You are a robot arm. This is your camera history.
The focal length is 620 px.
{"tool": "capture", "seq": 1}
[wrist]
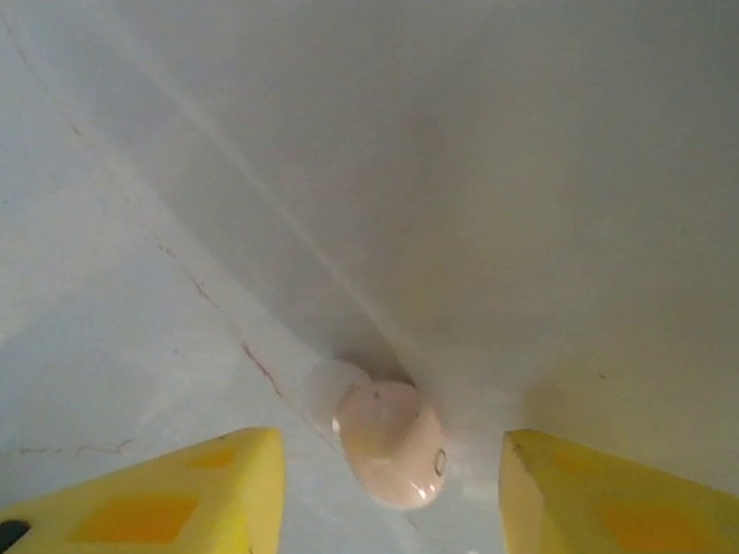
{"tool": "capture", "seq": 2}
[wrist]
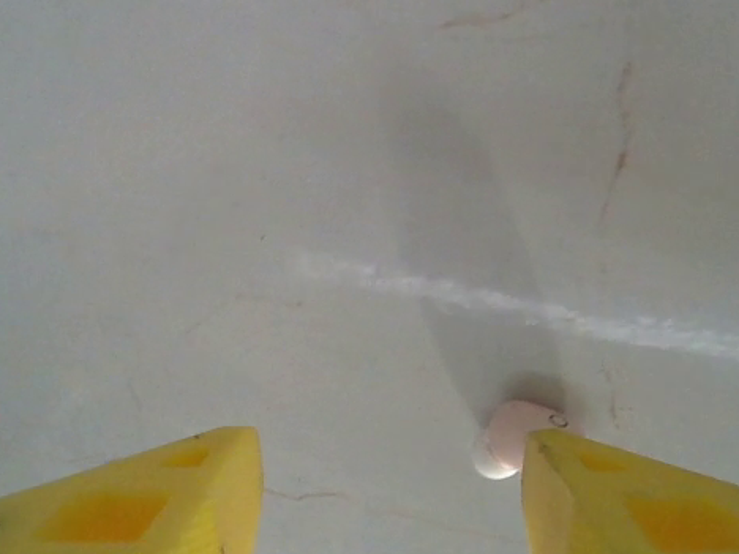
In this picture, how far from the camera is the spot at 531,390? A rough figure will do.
Close to 146 mm.
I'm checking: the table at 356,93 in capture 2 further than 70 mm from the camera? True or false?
true
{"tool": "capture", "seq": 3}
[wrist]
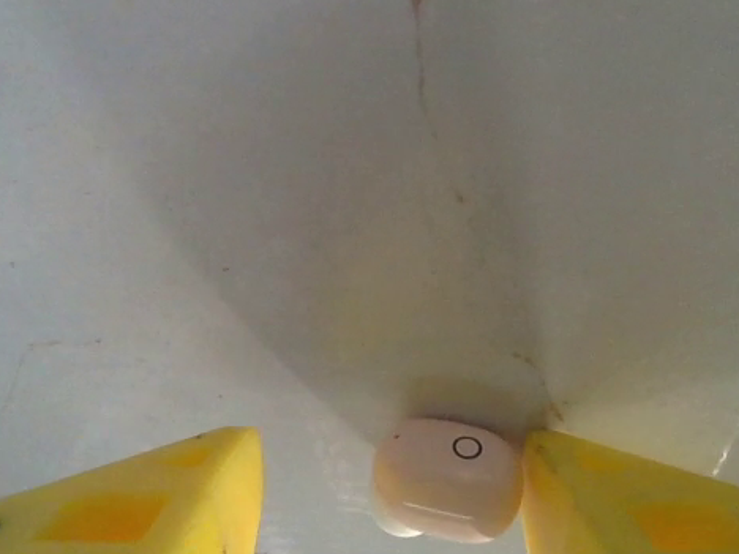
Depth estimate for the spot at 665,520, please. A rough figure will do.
72 mm.
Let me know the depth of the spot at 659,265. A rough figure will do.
Somewhere near 67 mm.
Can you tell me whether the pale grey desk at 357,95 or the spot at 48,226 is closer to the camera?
The pale grey desk at 357,95 is nearer the lens.
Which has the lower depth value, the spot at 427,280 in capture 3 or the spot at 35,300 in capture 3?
Pretty sure it's the spot at 427,280 in capture 3.
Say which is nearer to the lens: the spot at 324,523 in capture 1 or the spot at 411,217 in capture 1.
The spot at 411,217 in capture 1.
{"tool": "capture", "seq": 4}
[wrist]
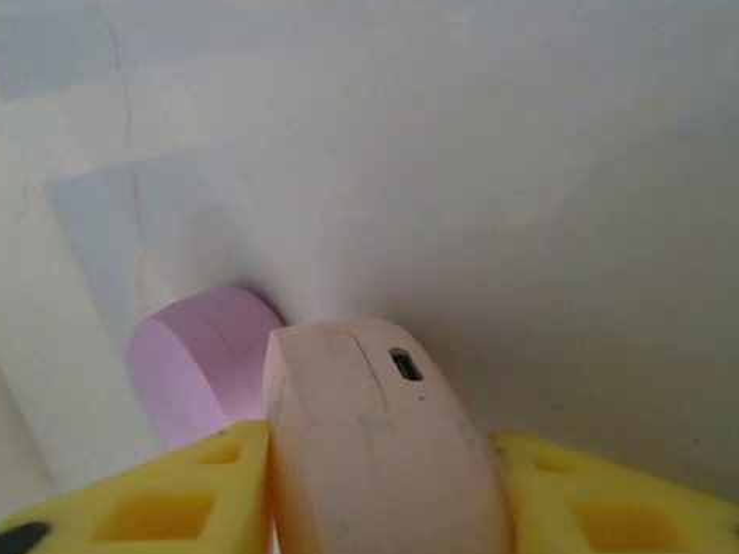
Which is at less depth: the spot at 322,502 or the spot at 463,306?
Looks like the spot at 322,502.
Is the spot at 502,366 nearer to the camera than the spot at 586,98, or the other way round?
The spot at 586,98, it seems.
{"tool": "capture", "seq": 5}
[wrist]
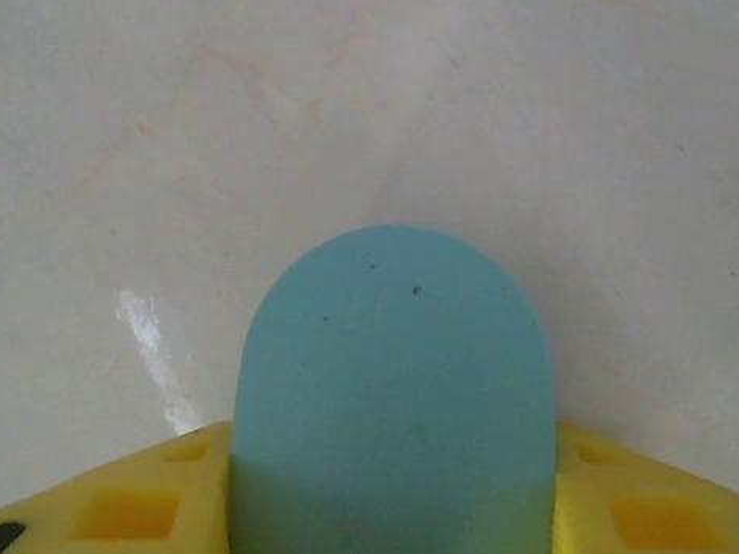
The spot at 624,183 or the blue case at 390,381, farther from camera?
The spot at 624,183 is the more distant one.
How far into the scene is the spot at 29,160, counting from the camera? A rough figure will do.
Depth: 115 mm.
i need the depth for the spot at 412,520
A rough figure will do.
About 74 mm from the camera.
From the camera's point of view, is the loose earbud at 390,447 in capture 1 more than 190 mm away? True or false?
false
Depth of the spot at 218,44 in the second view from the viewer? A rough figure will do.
142 mm.
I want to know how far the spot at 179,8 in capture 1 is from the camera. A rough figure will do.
About 75 mm.
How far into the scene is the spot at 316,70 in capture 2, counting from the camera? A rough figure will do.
Approximately 135 mm.
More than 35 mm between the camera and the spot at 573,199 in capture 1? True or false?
true
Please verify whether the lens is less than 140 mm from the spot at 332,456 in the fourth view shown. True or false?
true
